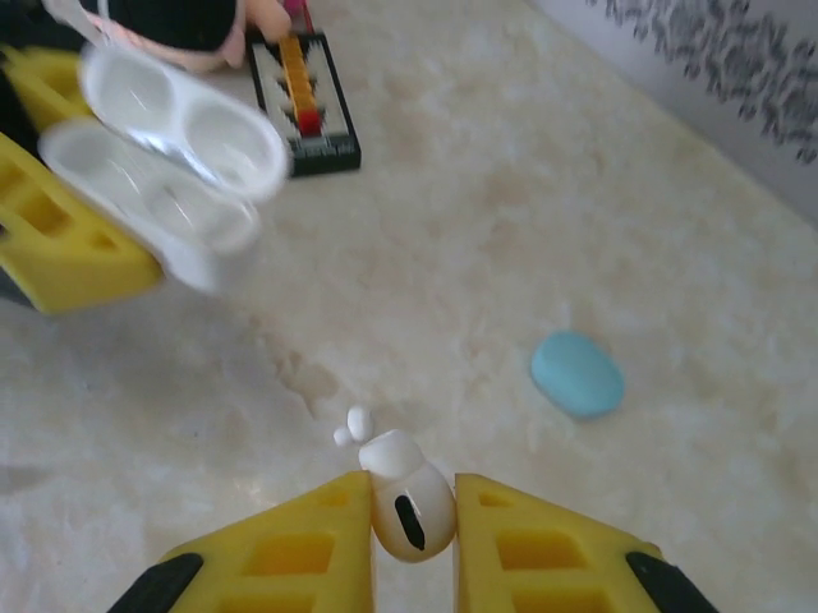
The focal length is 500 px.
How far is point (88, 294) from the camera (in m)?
0.143
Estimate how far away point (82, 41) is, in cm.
14.6
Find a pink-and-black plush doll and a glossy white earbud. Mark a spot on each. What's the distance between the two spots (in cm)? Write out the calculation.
Pink-and-black plush doll: pixel (197, 35), depth ≈ 34.8 cm
Glossy white earbud: pixel (413, 507), depth ≈ 8.3 cm
Difference across the image ≈ 27.1 cm
Depth difference = 34.8 - 8.3 = 26.5 cm
Straight-line distance = sqrt(difference across the image^2 + depth difference^2) = sqrt(27.1^2 + 26.5^2) = 37.9 cm
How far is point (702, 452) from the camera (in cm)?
32.8
